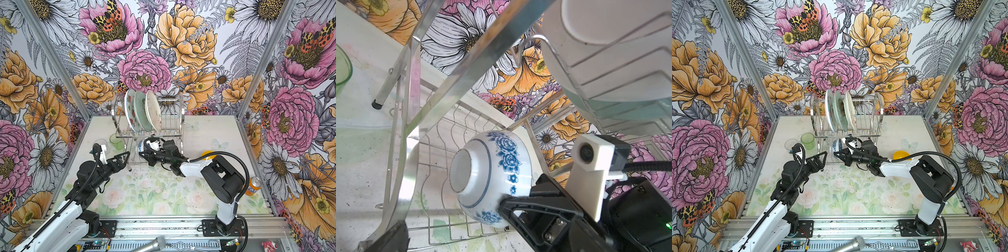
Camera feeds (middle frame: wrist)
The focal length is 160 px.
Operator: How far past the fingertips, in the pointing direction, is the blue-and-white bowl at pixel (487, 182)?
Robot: about 71 mm
